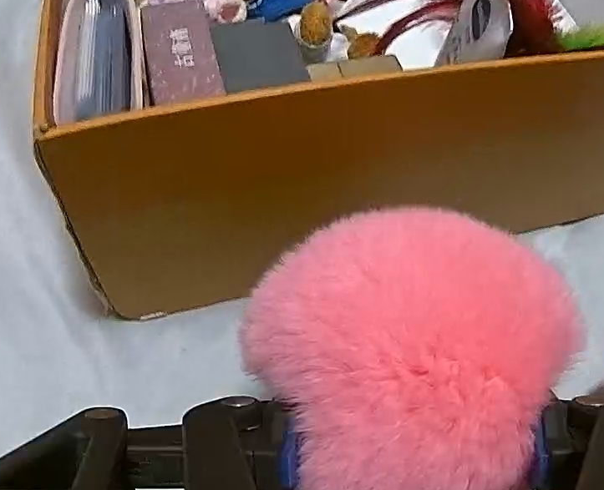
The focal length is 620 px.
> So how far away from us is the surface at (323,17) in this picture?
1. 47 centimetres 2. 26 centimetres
2
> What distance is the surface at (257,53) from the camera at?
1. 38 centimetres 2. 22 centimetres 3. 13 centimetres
2
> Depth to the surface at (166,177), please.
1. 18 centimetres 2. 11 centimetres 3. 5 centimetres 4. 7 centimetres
1
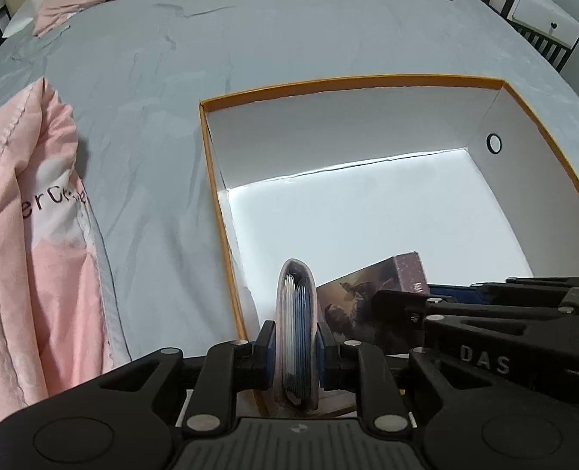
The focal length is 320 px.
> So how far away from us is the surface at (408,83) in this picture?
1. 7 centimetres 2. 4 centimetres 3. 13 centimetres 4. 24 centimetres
4
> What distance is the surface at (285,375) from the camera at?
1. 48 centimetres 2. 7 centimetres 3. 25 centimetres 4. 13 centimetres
4
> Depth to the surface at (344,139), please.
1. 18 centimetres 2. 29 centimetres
2
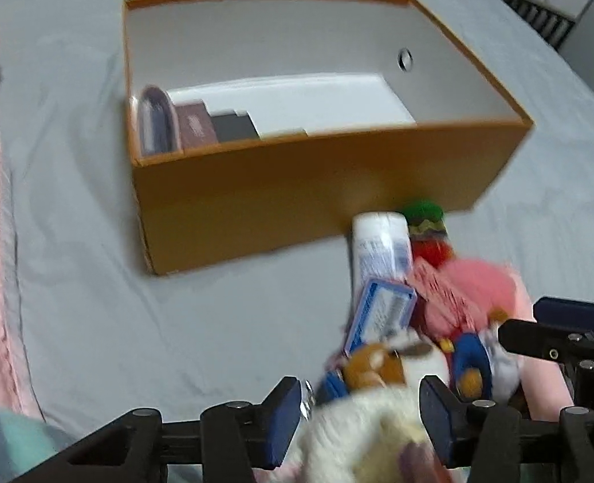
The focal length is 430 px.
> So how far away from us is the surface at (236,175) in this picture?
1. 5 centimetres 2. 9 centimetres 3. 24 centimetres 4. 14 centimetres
3
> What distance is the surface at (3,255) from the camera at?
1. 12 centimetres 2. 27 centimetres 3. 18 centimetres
2
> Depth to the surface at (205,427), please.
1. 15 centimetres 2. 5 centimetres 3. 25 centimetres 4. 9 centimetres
4
